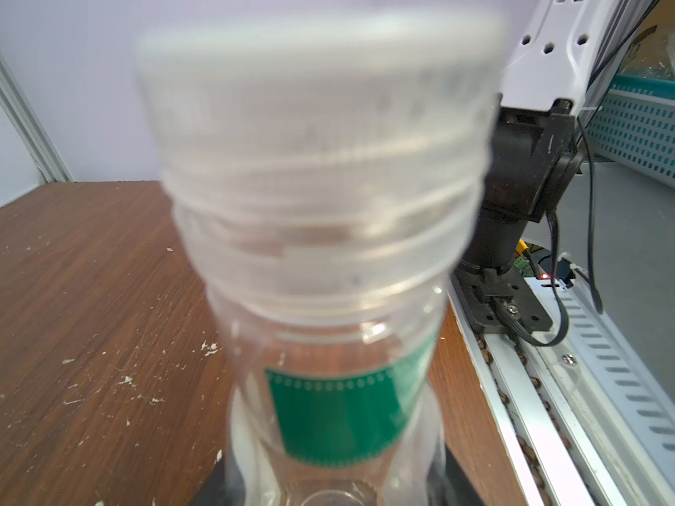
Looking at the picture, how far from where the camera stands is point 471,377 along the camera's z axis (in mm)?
233

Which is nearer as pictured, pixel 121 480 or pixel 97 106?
pixel 121 480

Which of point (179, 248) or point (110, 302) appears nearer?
point (110, 302)

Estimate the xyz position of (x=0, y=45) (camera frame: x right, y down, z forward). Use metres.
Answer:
(-0.568, -0.328, 0.466)

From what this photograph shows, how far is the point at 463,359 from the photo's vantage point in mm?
246

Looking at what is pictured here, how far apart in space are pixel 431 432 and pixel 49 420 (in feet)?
0.928

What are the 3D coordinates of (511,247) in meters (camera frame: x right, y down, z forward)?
(0.181, -0.004, 0.313)

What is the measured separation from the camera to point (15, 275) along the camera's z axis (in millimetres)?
327

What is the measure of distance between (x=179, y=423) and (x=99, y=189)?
1.735 ft

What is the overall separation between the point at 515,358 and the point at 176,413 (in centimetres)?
28.4

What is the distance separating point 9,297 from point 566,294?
2.013 feet

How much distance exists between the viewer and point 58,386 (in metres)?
0.216

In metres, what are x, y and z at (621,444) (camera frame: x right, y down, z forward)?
(0.194, 0.122, 0.198)

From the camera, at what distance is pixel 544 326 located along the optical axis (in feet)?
0.881

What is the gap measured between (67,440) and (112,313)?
0.125m

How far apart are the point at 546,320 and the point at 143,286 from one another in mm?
420

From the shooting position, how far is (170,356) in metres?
0.241

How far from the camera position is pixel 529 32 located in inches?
9.76

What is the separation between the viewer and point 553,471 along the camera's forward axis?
0.186 metres

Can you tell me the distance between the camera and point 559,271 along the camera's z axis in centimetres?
33.8

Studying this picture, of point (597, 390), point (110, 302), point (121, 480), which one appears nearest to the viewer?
point (121, 480)

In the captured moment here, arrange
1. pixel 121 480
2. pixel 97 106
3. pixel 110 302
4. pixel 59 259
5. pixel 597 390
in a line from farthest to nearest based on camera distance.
pixel 97 106 → pixel 59 259 → pixel 110 302 → pixel 597 390 → pixel 121 480
